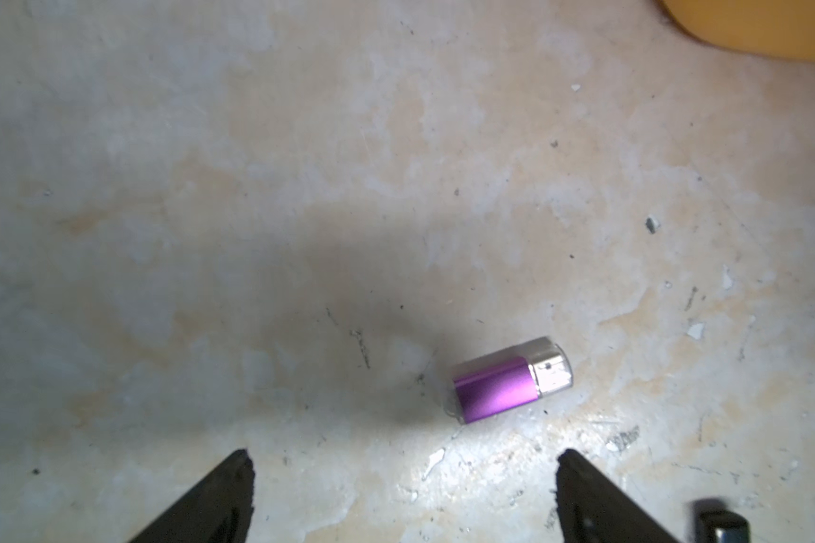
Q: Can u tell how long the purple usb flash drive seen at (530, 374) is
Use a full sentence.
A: Tip to tip, the purple usb flash drive seen at (530, 374) measures about 4.7 cm.
